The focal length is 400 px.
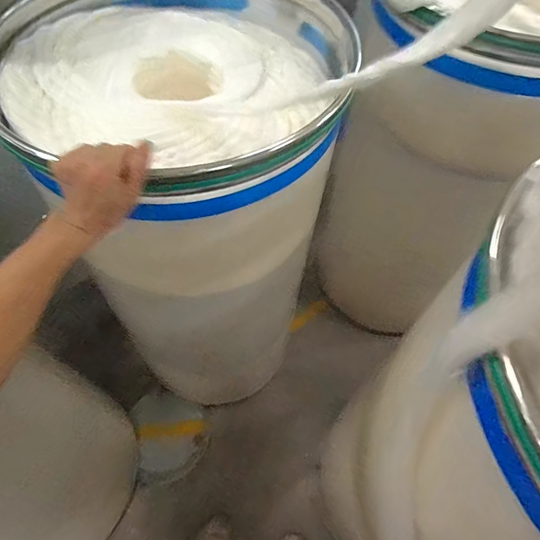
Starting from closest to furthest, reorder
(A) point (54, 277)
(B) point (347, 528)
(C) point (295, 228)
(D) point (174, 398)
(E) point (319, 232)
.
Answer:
(A) point (54, 277)
(C) point (295, 228)
(B) point (347, 528)
(D) point (174, 398)
(E) point (319, 232)

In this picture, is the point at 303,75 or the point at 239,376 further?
the point at 239,376

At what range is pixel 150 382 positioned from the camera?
1.22 meters

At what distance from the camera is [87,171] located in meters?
0.35

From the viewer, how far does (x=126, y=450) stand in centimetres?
117.7

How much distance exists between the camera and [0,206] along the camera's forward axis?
0.75 meters

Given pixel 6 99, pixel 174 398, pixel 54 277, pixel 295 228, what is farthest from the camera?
pixel 174 398

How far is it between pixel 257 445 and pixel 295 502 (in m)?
0.18

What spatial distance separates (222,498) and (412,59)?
4.044 feet

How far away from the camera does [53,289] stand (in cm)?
36.9

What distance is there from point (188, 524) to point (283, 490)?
282 millimetres

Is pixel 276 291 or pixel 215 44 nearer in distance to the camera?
pixel 215 44

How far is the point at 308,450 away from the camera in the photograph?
124.5 cm

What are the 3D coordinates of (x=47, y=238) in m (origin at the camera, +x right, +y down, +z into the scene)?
(-0.202, -0.029, 0.350)

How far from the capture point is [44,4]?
1.935 feet

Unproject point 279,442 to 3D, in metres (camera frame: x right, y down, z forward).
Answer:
(0.025, 0.525, 1.273)

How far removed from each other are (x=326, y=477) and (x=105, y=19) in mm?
1193

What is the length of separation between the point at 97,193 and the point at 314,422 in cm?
111.2

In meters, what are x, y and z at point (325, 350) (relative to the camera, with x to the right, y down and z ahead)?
(0.186, 0.273, 1.422)

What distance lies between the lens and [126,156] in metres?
0.36

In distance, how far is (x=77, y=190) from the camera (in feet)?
1.15

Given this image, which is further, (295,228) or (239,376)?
(239,376)

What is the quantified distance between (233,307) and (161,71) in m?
0.75
